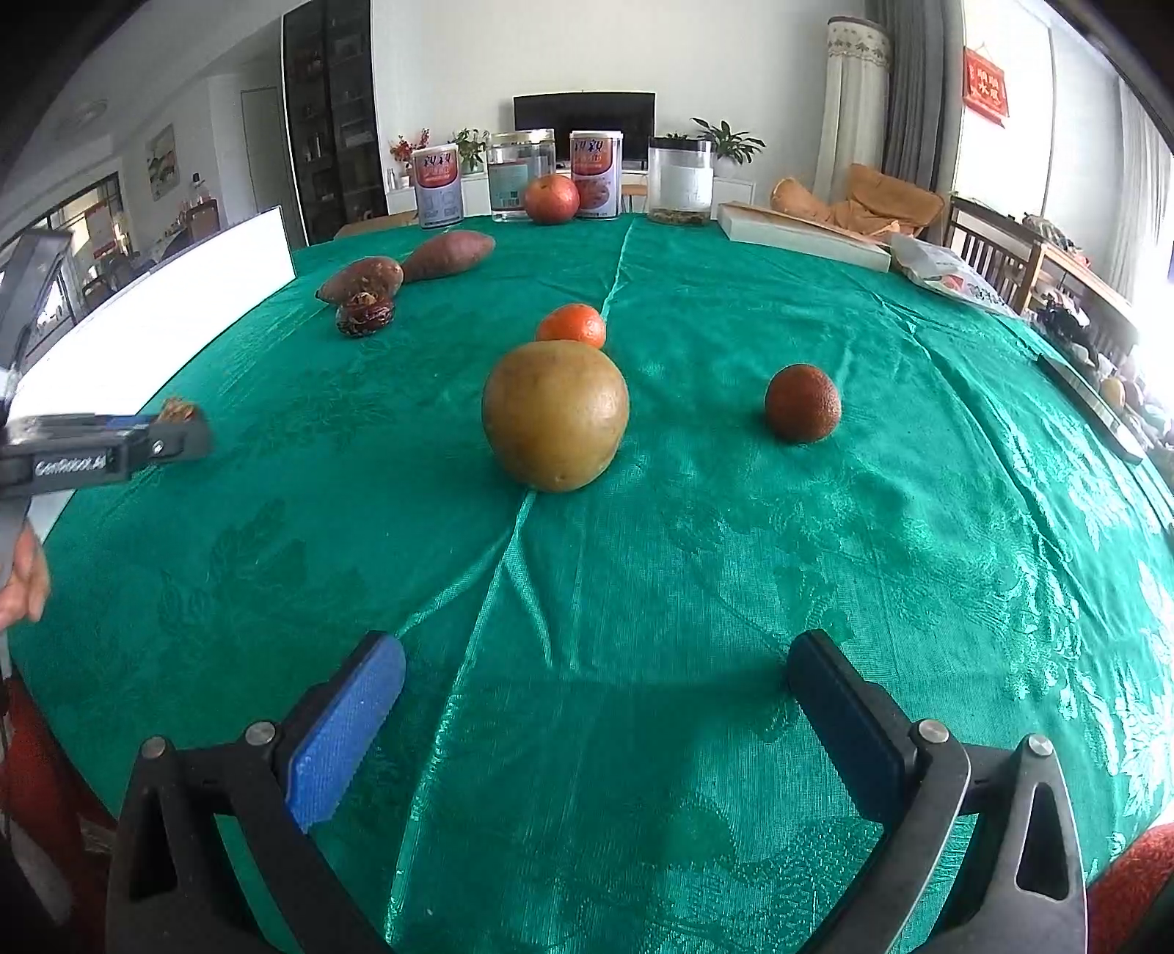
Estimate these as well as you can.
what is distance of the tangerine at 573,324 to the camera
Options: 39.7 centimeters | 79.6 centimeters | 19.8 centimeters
19.8 centimeters

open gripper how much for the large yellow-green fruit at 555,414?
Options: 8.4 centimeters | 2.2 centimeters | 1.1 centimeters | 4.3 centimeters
4.3 centimeters

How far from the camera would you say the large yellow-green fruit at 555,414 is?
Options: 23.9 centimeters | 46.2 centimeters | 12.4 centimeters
12.4 centimeters

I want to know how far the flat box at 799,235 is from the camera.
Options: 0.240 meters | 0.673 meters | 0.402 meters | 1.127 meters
0.402 meters

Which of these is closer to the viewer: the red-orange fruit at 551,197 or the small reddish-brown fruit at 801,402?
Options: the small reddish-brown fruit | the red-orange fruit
the small reddish-brown fruit

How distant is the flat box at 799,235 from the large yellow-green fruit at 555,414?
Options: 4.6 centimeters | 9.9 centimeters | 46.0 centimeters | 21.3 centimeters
46.0 centimeters

